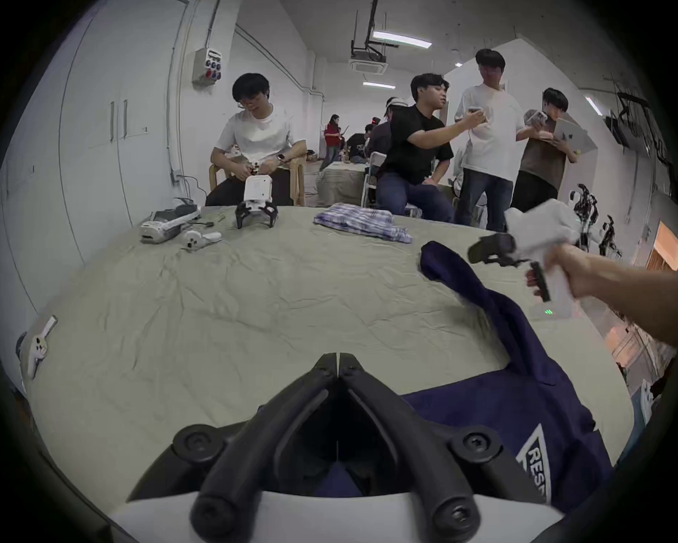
Tell me how far into the scene the point at [175, 338] sits, measured from the camera. Tell me briefly.
Answer:
Approximately 0.27 meters.
Would you say the point at [287, 284] is behind the point at [288, 157], depth-wise, from the camera's view? Reply YES or NO.
Answer:
NO
need distance the point at [313, 205] to the point at [287, 284]
Tell me briefly.
Answer:
~2.35 meters
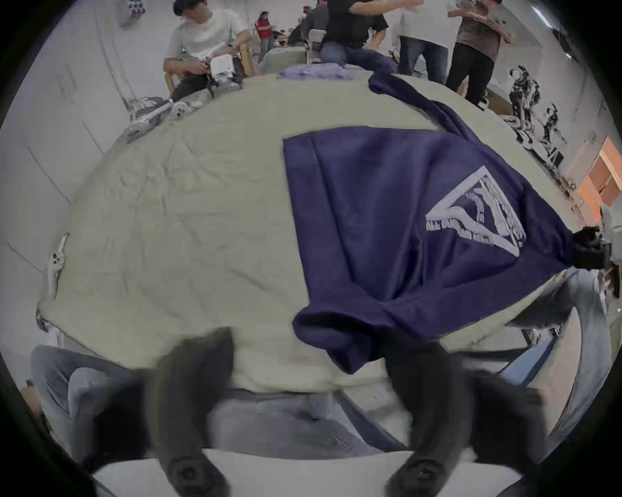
Tell me how far into the scene the point at [425, 183] sits, measured from the camera. Tell me briefly.
Answer:
Approximately 0.25 meters.
Would you say the point at [252, 375] is behind the point at [338, 104], depth-wise, from the camera's view? Reply YES or NO.
Answer:
NO
need distance the point at [233, 151] to the point at [252, 375]
Tell me briefly.
Answer:
~0.36 meters
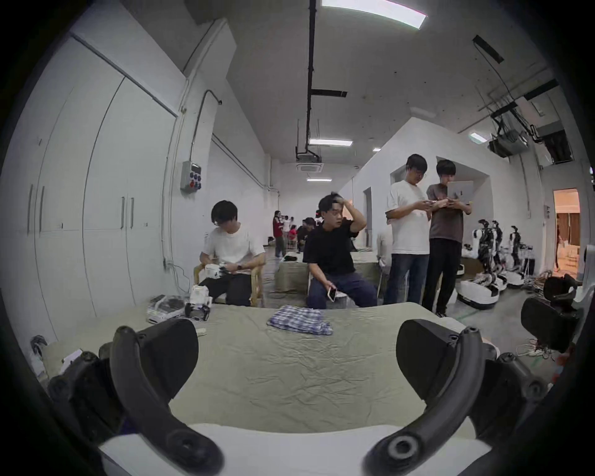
Tell me how far into the scene the point at [371, 135] sits, measured from the camera. Tell me briefly.
Answer:
Approximately 6.77 meters.
Would you say the point at [355, 361] is behind the point at [378, 137], depth-wise, from the camera's view? Reply YES or NO.
Answer:
NO
need distance the point at [378, 137] to the point at [371, 135]
Tell me briefly.
Answer:
~0.43 meters
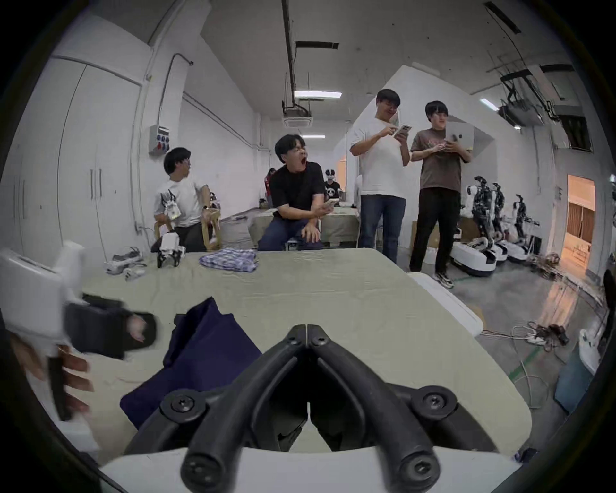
Tell me how far into the scene the point at [404, 304] sits, measured from the camera. Tell me briefly.
Answer:
Approximately 0.52 meters.
Would you say the point at [303, 247] is behind the point at [346, 309], depth-wise, from the camera's view? Reply YES or NO.
Answer:
YES
need distance the point at [400, 201] to the point at [165, 195]
Tell me briefly.
Answer:
~1.94 meters
